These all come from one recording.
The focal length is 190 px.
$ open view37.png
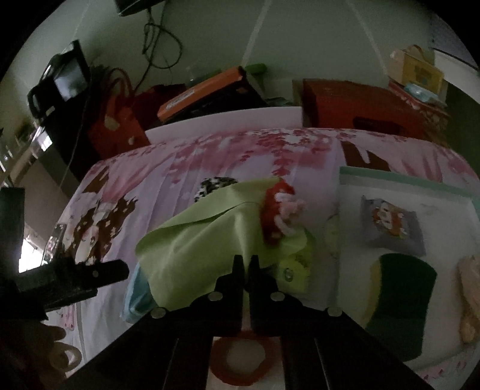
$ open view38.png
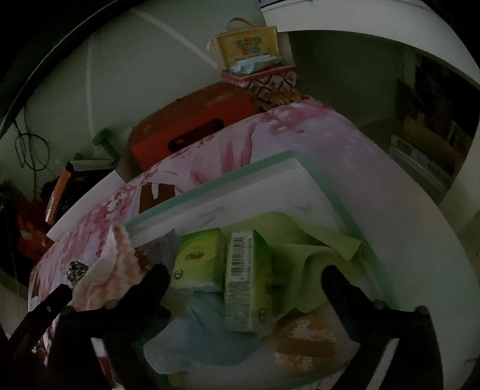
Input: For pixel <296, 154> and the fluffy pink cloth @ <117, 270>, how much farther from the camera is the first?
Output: Something like 0.074 metres.
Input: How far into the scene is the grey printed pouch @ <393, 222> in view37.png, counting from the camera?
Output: 0.144 metres or so.
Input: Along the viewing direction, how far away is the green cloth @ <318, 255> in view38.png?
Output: 0.133 metres, roughly.
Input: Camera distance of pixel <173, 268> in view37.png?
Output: 0.135 metres, roughly.
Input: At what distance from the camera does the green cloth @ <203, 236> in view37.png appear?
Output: I'd say 0.144 metres.
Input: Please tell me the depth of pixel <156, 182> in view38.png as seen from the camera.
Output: The camera is 0.326 metres from pixel <156, 182> in view38.png.
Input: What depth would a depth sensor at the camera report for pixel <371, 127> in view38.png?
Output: It's about 0.912 metres away.
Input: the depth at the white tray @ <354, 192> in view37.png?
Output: Approximately 0.212 metres.
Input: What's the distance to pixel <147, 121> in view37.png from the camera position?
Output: 0.436 metres or so.
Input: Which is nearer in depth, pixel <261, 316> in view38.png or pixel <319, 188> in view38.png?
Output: Should be pixel <261, 316> in view38.png.
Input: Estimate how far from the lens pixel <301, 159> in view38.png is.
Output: I'd estimate 0.218 metres.
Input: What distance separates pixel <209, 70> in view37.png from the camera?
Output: Pixel <209, 70> in view37.png sits about 0.521 metres away.
